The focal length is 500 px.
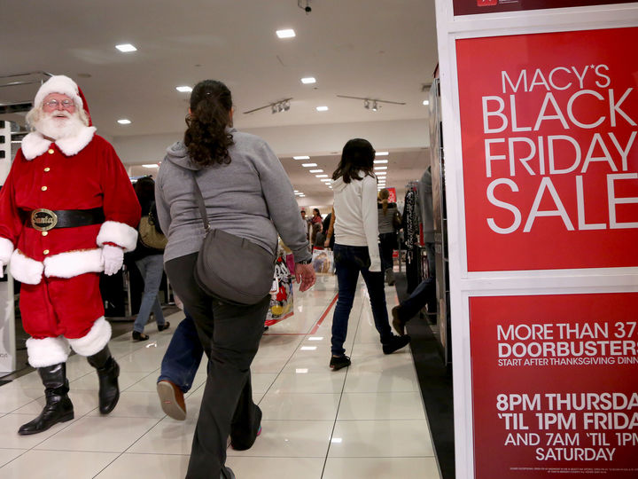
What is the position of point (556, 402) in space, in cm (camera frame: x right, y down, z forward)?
(62, 43, 131)

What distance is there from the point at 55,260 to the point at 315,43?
5.49 meters

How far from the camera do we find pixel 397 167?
17719 millimetres

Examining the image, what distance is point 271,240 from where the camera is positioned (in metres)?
1.69

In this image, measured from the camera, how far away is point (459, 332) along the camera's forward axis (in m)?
1.33

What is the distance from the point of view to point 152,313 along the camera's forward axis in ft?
18.3

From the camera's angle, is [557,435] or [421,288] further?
[421,288]

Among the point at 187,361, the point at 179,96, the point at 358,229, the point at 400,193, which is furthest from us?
the point at 400,193

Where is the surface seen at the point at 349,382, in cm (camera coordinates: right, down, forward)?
(18, 84, 292)

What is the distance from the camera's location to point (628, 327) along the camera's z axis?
4.24 ft

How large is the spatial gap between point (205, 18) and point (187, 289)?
523 centimetres

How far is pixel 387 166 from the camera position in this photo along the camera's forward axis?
17.4 m

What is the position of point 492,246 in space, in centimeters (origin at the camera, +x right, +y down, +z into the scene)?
(46, 2, 133)

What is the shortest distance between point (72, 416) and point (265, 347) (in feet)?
5.39

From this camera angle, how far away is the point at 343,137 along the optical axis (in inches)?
478

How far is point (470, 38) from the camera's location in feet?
4.41

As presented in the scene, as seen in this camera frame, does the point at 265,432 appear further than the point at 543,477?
Yes

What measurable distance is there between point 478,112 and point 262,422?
1.71 m

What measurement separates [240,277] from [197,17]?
17.5 ft

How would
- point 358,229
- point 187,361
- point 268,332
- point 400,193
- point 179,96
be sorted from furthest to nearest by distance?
point 400,193, point 179,96, point 268,332, point 358,229, point 187,361

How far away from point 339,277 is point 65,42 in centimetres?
564

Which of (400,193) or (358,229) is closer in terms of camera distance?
(358,229)

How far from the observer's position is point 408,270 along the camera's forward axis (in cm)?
650
